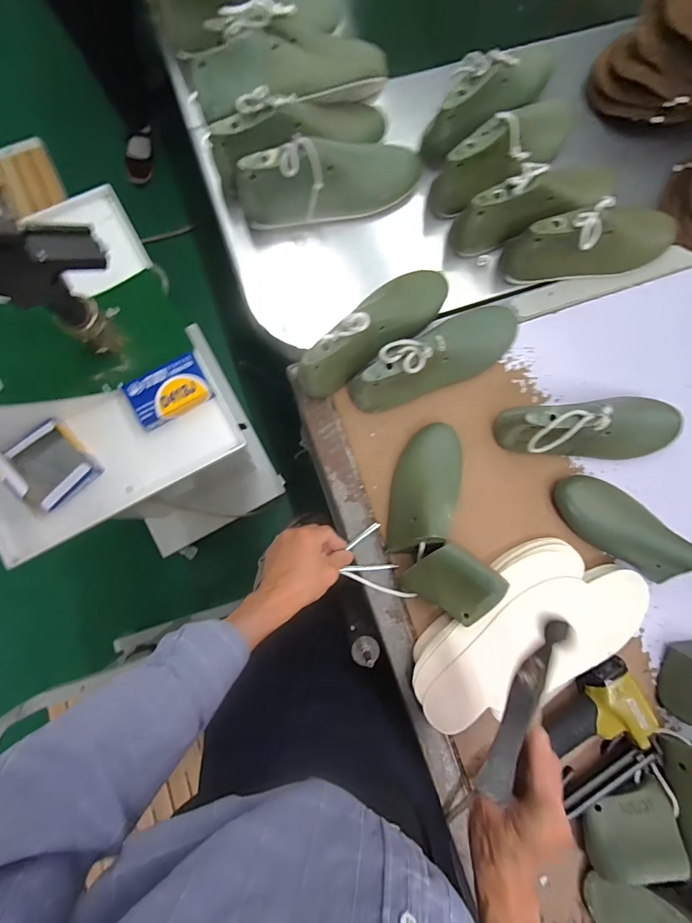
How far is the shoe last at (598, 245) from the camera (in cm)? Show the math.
Endpoints: (502, 248), (676, 229)
Physical span ~ 24.4 cm
Span in the image = sqrt((676 - 502)**2 + (248 - 229)**2) = 175 px
Focal length ~ 400 px
Depth = focal length * physical span / span in the image = 400 * 24.4 / 175 = 55.8 cm
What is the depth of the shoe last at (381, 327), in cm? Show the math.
Endpoints: (298, 383), (445, 278)
Physical span ~ 23.6 cm
Span in the image = sqrt((445 - 298)**2 + (383 - 278)**2) = 181 px
Depth = focal length * physical span / span in the image = 400 * 23.6 / 181 = 52.2 cm
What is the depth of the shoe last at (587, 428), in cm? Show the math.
Endpoints: (492, 427), (682, 427)
Physical span ~ 24.7 cm
Span in the image = 682 - 492 = 190 px
Depth = focal length * physical span / span in the image = 400 * 24.7 / 190 = 52.0 cm
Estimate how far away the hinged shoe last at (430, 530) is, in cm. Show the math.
Endpoints: (406, 443), (468, 626)
Physical span ~ 24.3 cm
Span in the image = sqrt((468 - 406)**2 + (626 - 443)**2) = 193 px
Depth = focal length * physical span / span in the image = 400 * 24.3 / 193 = 50.4 cm
